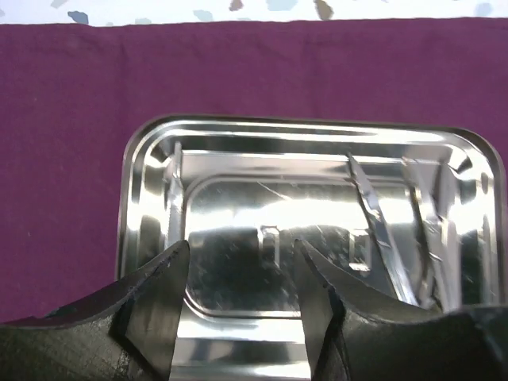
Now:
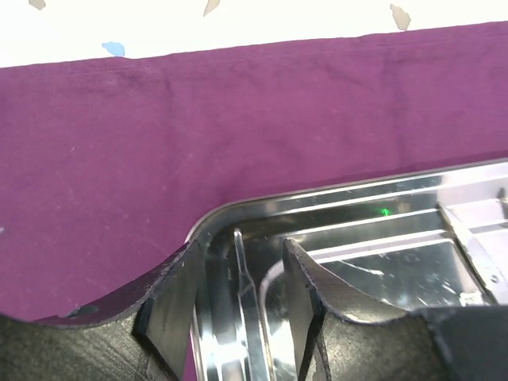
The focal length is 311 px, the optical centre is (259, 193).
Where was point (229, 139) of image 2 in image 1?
[173, 97]
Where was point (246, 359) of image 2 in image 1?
hidden
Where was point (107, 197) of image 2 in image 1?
[63, 140]
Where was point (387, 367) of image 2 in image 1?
on the gripper
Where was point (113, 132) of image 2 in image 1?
[73, 86]
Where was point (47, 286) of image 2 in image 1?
[1, 215]
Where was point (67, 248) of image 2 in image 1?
[23, 183]
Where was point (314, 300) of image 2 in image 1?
on the gripper
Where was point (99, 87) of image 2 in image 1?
[63, 48]
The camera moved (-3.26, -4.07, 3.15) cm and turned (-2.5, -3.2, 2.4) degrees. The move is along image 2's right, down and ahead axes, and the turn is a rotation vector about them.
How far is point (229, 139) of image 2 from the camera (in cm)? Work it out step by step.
Match in image 1: (173, 97)
Lens distortion: small
Corrected for the turn = (173, 97) rotated by (2.5, 3.2, -2.4) degrees = (186, 87)
Disparity in y = 87 − 139 = -52 px
Pixels from centre = 87 − 193 = -106 px
Depth = (focal length × move down − pixels from centre × move ahead) ÷ disparity = (311 × (-4.07) − (-106) × 3.15) ÷ (-52) = (-1265.77 − (-333.9)) ÷ (-52) = -931.87 ÷ (-52) = 17.9 cm
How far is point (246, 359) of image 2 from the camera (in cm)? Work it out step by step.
Match in image 1: hidden, so can't triangulate
Depth ≈ 16.5 cm
